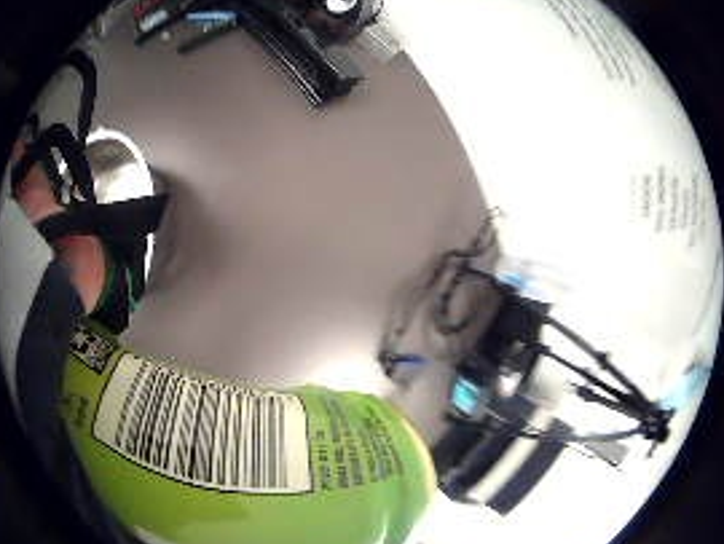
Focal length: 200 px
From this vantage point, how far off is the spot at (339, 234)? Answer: It's roughly 269 mm from the lens.
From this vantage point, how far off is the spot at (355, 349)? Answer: It's roughly 313 mm from the lens.
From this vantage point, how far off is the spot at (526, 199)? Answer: It's roughly 335 mm from the lens.
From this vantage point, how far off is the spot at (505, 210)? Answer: It's roughly 393 mm from the lens.
